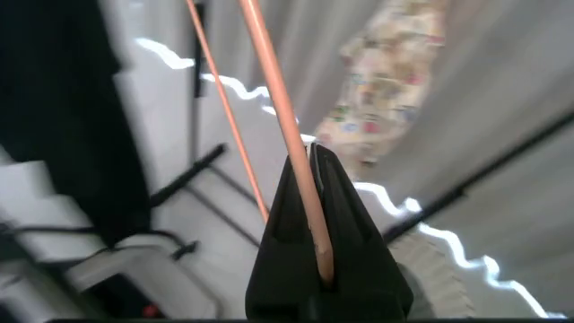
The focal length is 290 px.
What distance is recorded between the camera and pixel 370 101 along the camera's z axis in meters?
0.542

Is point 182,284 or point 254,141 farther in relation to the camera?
point 254,141

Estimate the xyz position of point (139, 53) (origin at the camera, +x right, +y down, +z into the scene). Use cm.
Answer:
(-77.6, -57.4, 154.2)

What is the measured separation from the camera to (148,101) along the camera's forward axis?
1.431 m

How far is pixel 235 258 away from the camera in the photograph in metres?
1.151

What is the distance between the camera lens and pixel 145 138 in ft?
4.411

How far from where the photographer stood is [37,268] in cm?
32.4

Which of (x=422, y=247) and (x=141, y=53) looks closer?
(x=422, y=247)

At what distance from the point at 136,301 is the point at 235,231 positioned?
487 mm

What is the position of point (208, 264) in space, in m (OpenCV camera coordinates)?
(-0.293, 0.399, 1.113)

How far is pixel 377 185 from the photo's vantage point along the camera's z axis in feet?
4.794

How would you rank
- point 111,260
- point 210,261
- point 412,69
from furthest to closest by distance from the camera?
point 210,261 > point 111,260 > point 412,69

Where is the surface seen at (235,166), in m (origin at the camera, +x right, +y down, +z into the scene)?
(-0.232, 0.027, 1.377)

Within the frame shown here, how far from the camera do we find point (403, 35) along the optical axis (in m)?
0.462

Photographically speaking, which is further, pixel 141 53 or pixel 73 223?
pixel 141 53

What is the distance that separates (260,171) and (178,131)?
17.24 inches

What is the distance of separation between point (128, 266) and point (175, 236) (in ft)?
1.137

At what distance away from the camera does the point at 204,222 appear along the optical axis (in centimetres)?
119.4

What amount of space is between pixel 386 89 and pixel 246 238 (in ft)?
2.926

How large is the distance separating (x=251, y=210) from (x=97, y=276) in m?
0.652

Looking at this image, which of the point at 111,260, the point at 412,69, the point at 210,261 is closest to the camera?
the point at 412,69

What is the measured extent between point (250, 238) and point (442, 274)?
714mm

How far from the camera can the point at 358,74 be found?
1.840 feet
